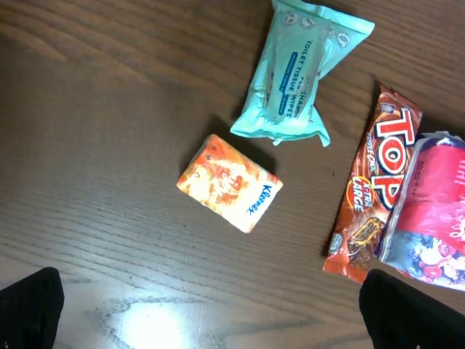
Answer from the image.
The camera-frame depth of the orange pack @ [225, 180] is 10 inches.
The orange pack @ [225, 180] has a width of 2 inches.
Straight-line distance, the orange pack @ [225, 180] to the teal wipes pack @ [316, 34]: 5 inches.
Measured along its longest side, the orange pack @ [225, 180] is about 3 inches.
